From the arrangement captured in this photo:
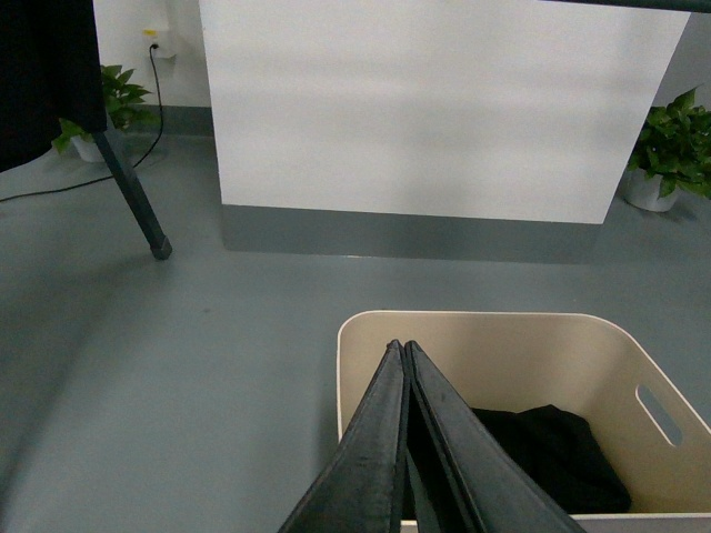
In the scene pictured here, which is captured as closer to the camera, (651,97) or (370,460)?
(370,460)

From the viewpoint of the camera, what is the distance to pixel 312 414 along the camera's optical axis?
0.689 metres

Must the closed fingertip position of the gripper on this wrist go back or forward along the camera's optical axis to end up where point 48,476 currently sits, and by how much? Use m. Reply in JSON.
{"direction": "forward", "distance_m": 0.486}

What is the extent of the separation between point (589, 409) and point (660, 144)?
103.3 centimetres

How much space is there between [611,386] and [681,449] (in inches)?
4.30

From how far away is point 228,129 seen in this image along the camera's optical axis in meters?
0.894

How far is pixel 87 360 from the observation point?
75.0 centimetres

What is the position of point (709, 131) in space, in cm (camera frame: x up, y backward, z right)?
(39.5, -123.0, 99.2)

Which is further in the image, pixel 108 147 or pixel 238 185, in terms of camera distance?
pixel 238 185

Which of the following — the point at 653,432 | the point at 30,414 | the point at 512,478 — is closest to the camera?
the point at 512,478

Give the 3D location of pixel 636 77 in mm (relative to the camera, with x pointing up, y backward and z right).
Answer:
(374, -839, 537)

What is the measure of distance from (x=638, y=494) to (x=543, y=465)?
0.099m

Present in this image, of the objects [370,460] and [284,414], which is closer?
[370,460]

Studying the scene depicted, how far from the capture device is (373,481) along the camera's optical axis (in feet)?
0.200

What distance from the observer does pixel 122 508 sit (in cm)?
56.2

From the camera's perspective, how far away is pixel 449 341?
21.52 inches

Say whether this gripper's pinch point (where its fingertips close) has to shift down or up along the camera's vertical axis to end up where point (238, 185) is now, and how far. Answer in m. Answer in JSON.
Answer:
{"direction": "up", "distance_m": 0.208}

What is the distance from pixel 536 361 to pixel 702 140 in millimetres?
1082

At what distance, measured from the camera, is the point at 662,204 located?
134.9 cm

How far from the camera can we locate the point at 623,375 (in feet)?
1.702

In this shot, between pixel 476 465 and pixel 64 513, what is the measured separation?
0.678 metres

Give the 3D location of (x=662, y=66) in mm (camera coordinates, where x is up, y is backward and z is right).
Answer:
(391, -830, 581)

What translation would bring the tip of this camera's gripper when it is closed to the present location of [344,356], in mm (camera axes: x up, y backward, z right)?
(-74, -388, -21)

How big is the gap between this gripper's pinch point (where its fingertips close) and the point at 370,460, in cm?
3.9

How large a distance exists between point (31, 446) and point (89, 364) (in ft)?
0.502

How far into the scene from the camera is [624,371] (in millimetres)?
517

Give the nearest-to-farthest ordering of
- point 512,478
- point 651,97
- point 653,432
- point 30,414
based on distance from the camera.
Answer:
point 512,478 < point 653,432 < point 30,414 < point 651,97
